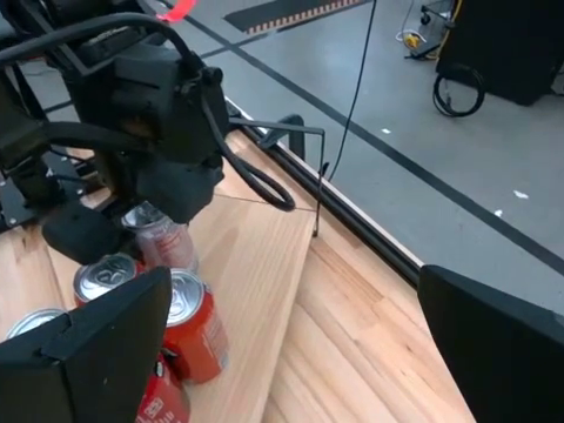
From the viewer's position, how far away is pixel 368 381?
1.377ft

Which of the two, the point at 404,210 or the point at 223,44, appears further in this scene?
the point at 223,44

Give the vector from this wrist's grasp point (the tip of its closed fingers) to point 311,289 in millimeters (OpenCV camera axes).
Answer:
(33, 83, 389)

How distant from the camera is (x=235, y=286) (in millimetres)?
454

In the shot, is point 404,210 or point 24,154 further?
point 404,210

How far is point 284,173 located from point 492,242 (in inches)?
50.19

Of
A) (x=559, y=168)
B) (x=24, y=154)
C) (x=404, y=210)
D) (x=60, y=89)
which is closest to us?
(x=24, y=154)

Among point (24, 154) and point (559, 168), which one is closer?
point (24, 154)

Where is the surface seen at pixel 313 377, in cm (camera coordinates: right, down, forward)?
(3.4, 18.5, 42.3)

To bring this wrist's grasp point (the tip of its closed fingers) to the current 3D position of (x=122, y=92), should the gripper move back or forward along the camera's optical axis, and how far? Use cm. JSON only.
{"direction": "forward", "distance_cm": 15.2}

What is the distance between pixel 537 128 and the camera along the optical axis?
6.813 ft

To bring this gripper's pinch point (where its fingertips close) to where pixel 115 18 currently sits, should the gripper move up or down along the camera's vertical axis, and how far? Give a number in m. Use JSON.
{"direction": "up", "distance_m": 0.139}

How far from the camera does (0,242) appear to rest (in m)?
0.565

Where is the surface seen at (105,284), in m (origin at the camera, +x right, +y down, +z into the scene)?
(-0.151, 0.063, 0.317)

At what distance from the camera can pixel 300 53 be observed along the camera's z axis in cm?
278.0

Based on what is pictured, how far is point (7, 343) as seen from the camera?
61 millimetres

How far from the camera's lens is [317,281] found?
1.667ft

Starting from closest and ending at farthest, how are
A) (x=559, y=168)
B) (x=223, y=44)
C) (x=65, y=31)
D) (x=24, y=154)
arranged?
1. (x=65, y=31)
2. (x=24, y=154)
3. (x=559, y=168)
4. (x=223, y=44)

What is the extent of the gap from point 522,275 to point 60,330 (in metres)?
1.708

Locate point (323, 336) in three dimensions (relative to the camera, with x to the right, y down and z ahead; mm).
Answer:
(49, 149, 456)

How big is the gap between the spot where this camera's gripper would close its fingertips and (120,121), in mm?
223

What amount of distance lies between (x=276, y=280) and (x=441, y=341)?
367 mm

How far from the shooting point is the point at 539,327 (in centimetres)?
7.0

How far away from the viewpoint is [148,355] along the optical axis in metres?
0.088

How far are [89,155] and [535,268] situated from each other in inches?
62.35

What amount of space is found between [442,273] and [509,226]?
5.863 feet

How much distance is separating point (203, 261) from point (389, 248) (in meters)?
0.250
